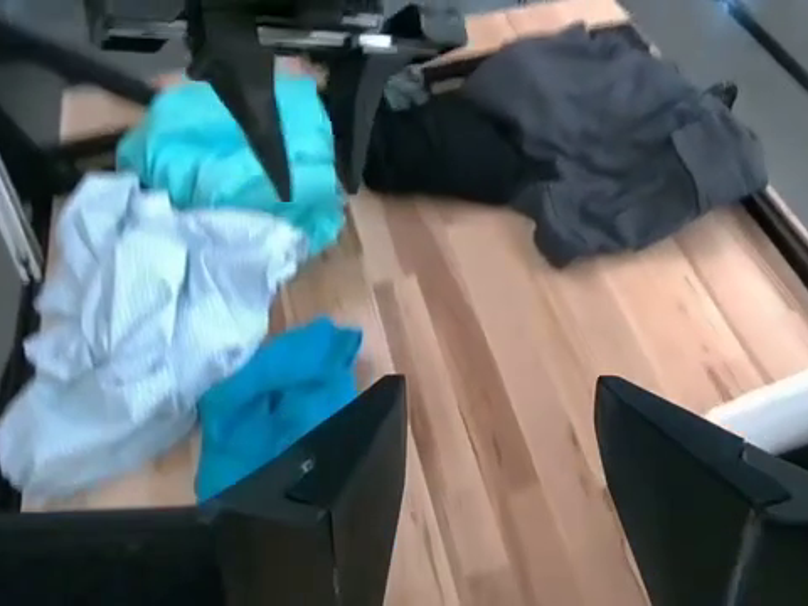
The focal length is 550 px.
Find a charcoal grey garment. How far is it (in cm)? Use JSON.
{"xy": [643, 142], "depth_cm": 56.2}
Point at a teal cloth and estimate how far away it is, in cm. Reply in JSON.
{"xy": [187, 152], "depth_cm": 53.5}
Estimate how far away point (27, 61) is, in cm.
49.7
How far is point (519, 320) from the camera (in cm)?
52.3
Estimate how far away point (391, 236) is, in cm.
58.0
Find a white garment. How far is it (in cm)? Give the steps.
Location: (165, 276)
Opposite edges: (109, 477), (189, 211)
Size in pixels = √((189 - 109)² + (477 - 211)²) = 278 px
Real size ≈ 23.1 cm
Depth = focal length · real size / size in pixels = 550 · 23.1 / 278 = 45.7 cm
